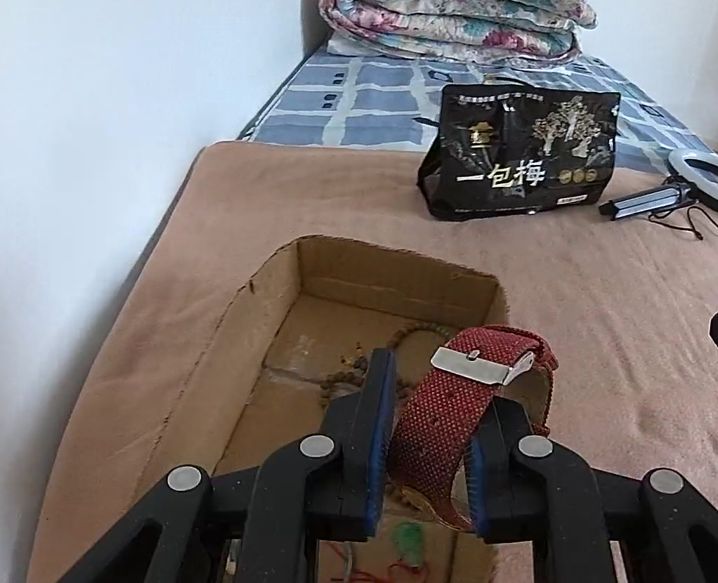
Question: Tell me the distance between the red watch @ [455, 408] and the surface at [591, 34]. Report lengths in inches.
Answer: 69.5

Question: The red watch @ [455, 408] or the surface at [688, 20], farther from camera?
Answer: surface at [688, 20]

Question: How far away from the viewer does the surface at [83, 282] sit? Report lengths in inches.
Answer: 12.8

